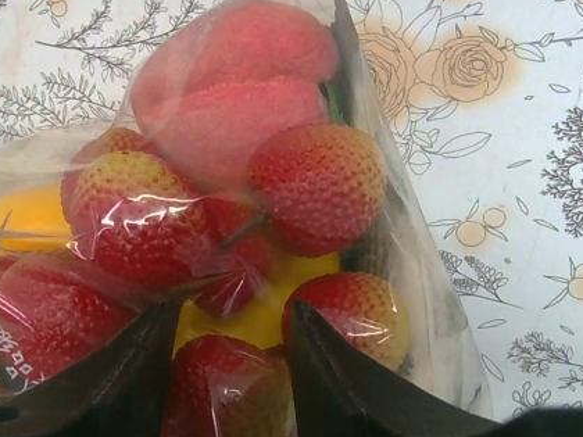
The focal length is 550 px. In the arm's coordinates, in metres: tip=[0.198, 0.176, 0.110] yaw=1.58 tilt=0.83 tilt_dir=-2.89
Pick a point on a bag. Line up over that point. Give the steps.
Bag: pixel (242, 192)
Where the gripper would land: (232, 314)
Error right in the image ≈ 0.002 m
Error up in the image ≈ 0.033 m
Image right, in the arm's axes = (cos(yaw), sin(yaw)) = (cos(1.58), sin(1.58)) = (-0.009, 1.000)
Image up, in the arm's axes = (-sin(yaw), cos(yaw)) = (-1.000, -0.009)
Move = error right × image right + error up × image up = 0.002 × (-0.009, 1.000) + 0.033 × (-1.000, -0.009) = (-0.033, 0.002) m
Goal = tip + move = (0.198, 0.176) + (-0.033, 0.002) = (0.165, 0.178) m
Distance to move = √((-0.033)² + 0.002²) = 0.033 m
Lined up before the move (within 0.02 m)? 0.033 ≥ 0.02, so no
